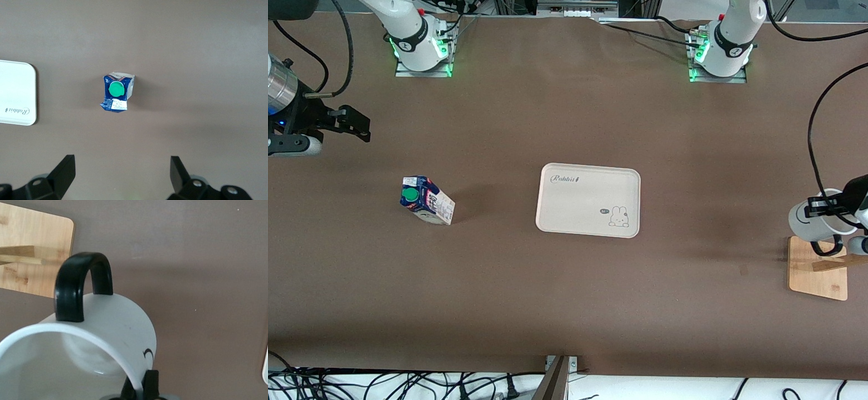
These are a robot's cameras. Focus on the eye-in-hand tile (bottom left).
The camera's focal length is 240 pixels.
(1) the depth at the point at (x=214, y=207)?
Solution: Somewhere near 18.0in.
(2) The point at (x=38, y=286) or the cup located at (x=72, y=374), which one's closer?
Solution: The cup located at (x=72, y=374) is closer to the camera.
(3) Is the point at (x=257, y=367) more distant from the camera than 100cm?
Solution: No.
